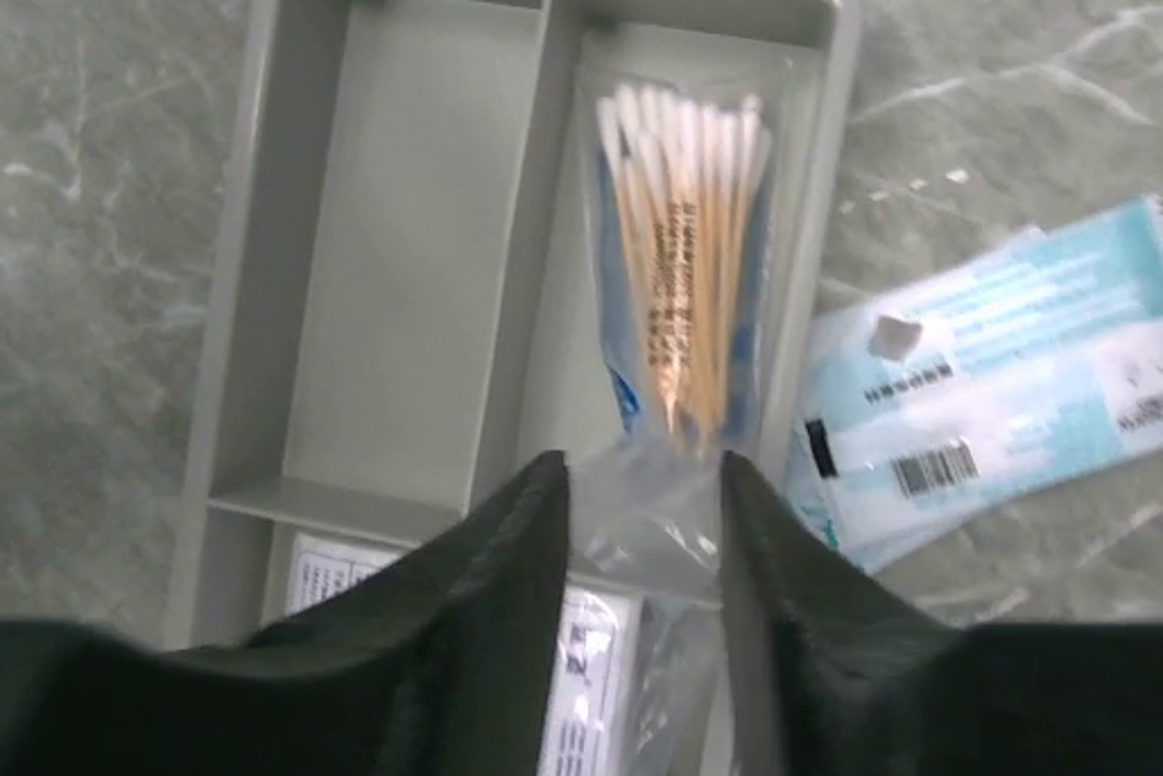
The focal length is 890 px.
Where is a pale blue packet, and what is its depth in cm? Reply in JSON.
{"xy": [1060, 358], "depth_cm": 22.3}
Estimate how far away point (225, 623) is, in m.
0.235
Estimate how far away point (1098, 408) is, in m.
0.221
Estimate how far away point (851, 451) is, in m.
0.230
